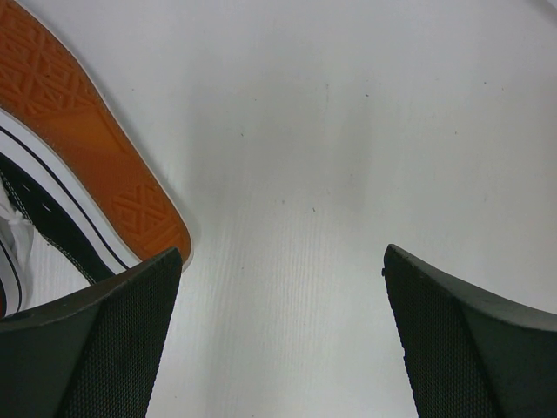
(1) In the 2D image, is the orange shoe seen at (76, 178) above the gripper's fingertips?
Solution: Yes.
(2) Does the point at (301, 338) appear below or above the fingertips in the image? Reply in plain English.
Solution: In the image, the point at (301, 338) is below the fingertips.
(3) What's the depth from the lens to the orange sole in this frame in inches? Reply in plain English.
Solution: Roughly 8.2in from the viewpoint.
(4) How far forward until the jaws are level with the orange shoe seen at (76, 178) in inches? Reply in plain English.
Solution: 2.4in.
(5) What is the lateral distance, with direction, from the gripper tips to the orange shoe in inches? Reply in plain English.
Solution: Roughly 4.7in left.
